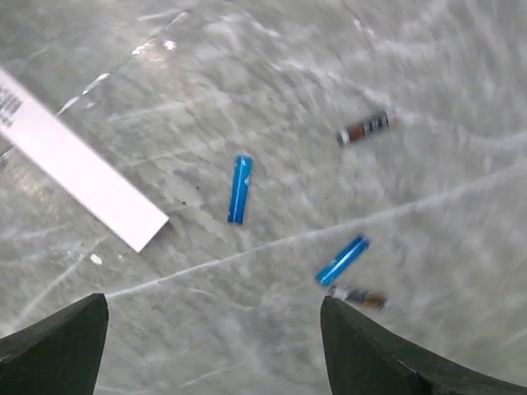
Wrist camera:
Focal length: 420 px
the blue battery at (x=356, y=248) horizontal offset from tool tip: Right 9.2 cm
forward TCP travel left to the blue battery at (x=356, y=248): 10.6 cm
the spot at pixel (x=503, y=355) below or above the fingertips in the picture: Below
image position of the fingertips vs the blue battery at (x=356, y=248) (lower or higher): Lower
